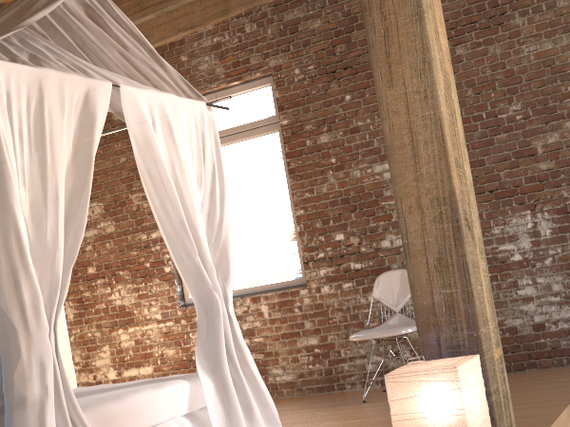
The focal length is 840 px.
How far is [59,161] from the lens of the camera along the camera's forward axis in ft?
12.9

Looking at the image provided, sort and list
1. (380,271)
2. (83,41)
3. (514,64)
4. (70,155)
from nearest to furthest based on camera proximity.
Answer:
(70,155) < (83,41) < (514,64) < (380,271)

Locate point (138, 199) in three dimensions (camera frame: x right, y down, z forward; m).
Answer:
(-1.31, -0.12, 7.68)

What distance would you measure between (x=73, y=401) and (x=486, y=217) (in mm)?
3482

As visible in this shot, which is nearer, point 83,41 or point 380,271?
point 83,41

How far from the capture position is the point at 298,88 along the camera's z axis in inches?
271

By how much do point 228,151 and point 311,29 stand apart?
50.3 inches

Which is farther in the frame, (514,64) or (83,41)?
(514,64)

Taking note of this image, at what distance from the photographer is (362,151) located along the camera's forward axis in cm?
661

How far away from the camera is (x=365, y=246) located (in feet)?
21.6

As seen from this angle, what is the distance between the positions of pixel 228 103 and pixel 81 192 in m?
3.41

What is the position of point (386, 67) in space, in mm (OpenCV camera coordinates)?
(447, -644, 3697)

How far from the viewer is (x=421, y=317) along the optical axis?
142 inches

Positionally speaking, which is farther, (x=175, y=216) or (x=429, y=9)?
(x=175, y=216)

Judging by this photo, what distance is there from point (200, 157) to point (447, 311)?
2027 mm

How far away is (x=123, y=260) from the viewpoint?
775 centimetres

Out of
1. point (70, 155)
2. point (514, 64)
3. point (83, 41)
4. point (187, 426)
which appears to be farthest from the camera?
point (514, 64)

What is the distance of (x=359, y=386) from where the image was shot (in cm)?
662

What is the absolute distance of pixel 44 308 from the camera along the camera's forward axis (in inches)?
144

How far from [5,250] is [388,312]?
3.55 metres

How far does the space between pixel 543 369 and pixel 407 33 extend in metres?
3.26

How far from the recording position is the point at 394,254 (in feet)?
21.2

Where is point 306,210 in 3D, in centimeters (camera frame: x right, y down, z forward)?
(18, -3, 685)
